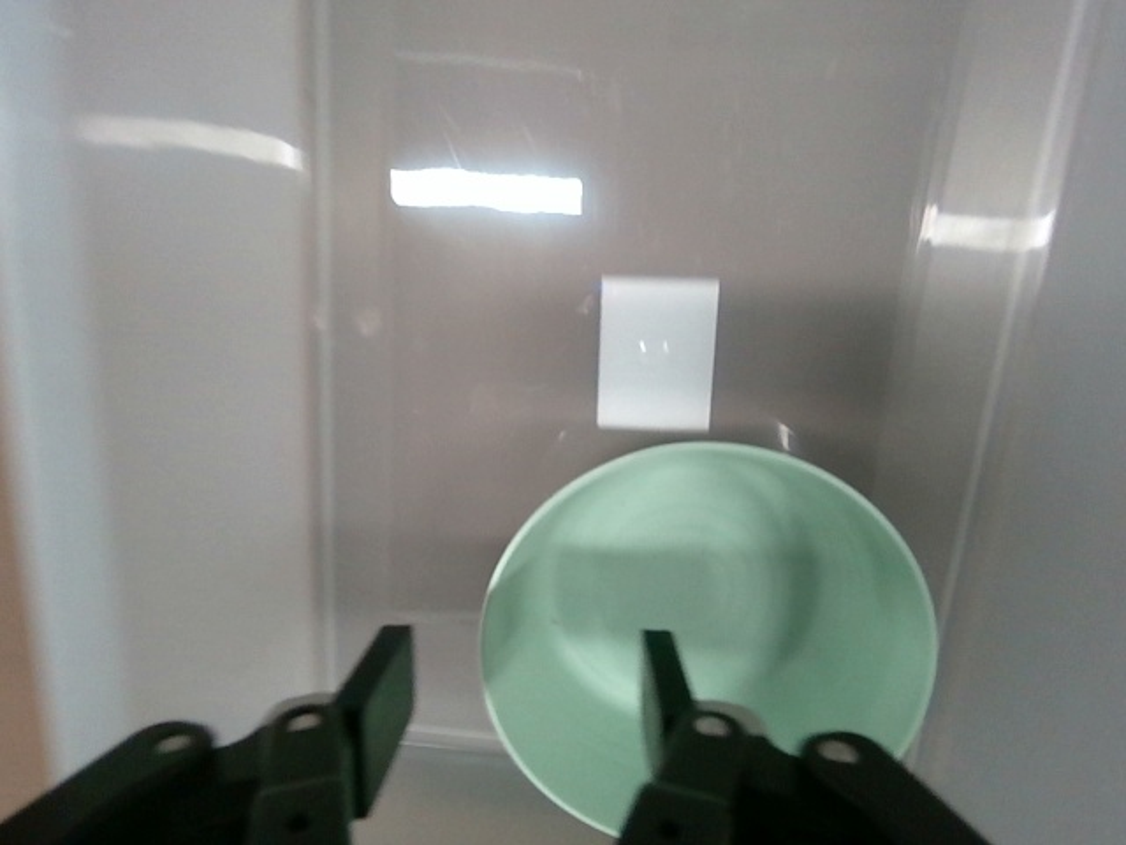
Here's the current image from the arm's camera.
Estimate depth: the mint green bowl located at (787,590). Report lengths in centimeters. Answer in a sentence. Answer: The depth of the mint green bowl located at (787,590) is 22.2 centimeters.
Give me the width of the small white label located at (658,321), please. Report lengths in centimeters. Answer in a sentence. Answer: A gripper closing on the small white label located at (658,321) needs an opening of about 3.5 centimeters.
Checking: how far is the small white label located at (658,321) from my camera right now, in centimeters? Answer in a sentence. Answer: The camera sees the small white label located at (658,321) at a depth of 20.9 centimeters.
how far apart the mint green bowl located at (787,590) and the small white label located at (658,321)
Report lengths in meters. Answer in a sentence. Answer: The 3D distance between the mint green bowl located at (787,590) and the small white label located at (658,321) comes to 0.097 meters.
